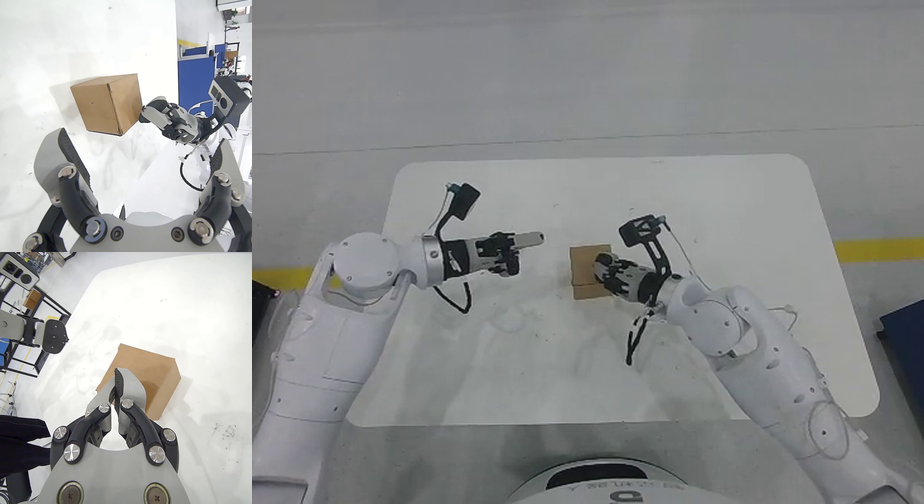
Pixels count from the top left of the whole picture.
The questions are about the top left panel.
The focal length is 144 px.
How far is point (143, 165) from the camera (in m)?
0.484
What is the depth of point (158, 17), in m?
0.458
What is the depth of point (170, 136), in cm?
25.6
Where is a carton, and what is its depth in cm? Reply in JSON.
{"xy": [104, 104], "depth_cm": 21.1}
